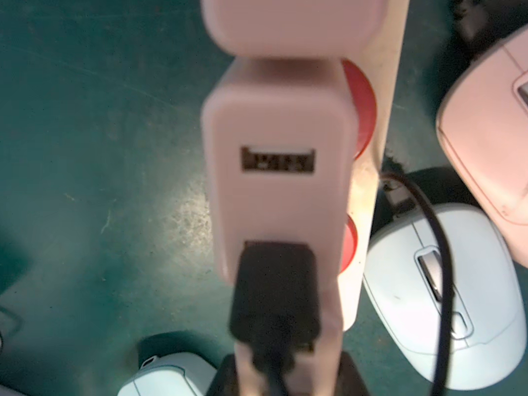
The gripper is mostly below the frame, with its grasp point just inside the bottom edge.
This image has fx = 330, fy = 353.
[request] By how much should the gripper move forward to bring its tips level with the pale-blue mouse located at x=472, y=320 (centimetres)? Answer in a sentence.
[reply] Along the tool axis, the pale-blue mouse located at x=472, y=320 sits beyond the tool tip by 3.8 cm.
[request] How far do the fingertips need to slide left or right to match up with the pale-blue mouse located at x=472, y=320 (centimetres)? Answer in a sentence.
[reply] The arm's lateral step to align the jaws with the pale-blue mouse located at x=472, y=320 is 7.4 cm right.
